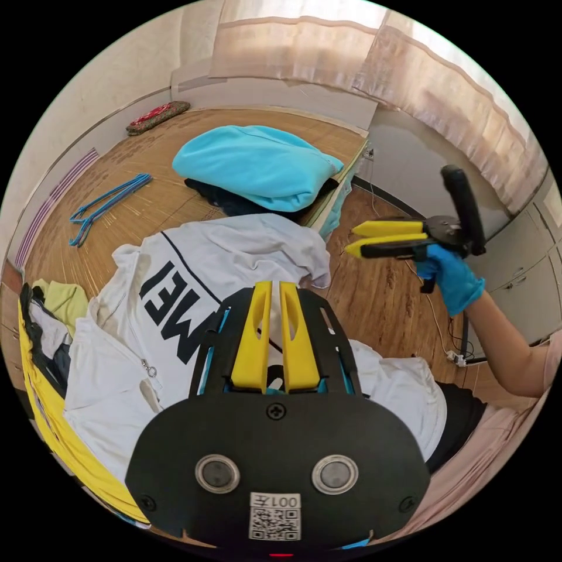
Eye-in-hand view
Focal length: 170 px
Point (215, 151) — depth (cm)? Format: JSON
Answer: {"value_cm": 20.3}
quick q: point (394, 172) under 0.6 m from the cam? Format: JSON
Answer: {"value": false}
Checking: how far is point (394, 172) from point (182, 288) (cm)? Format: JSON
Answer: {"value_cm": 157.3}
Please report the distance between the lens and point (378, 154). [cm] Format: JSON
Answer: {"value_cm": 90.4}
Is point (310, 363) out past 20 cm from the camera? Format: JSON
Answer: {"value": false}
